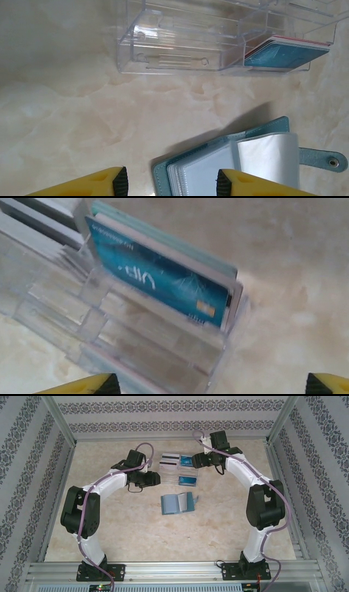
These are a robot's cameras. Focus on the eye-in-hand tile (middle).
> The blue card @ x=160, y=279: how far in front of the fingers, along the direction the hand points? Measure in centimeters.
Looks like 7.2 centimeters.
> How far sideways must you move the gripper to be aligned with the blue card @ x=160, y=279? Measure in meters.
Looks like 0.028 meters to the left.
